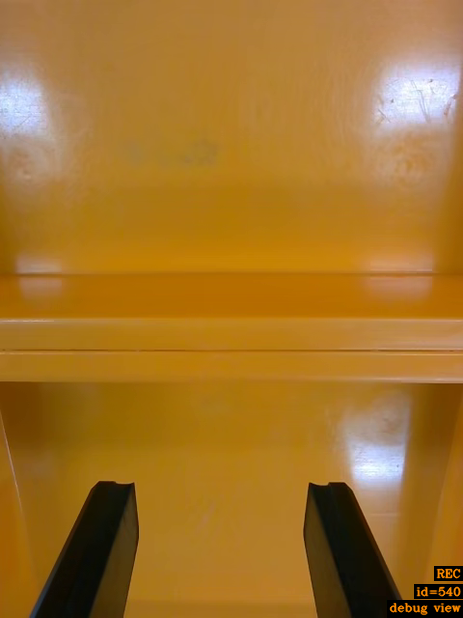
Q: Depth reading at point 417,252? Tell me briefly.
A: About 21.6 cm.
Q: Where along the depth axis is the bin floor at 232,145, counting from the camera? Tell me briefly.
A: Depth: 20.1 cm.
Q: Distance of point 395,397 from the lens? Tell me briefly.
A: The depth is 24.4 cm.
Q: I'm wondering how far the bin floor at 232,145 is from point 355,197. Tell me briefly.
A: Somewhere around 7.2 cm.
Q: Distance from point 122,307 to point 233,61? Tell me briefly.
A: They're about 13.4 cm apart.
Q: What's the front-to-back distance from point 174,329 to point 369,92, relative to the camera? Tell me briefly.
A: Point 369,92 is farther by 2.9 cm.
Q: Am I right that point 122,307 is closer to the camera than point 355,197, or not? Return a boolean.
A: True
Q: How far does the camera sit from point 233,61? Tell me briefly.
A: I'd estimate 18.9 cm.
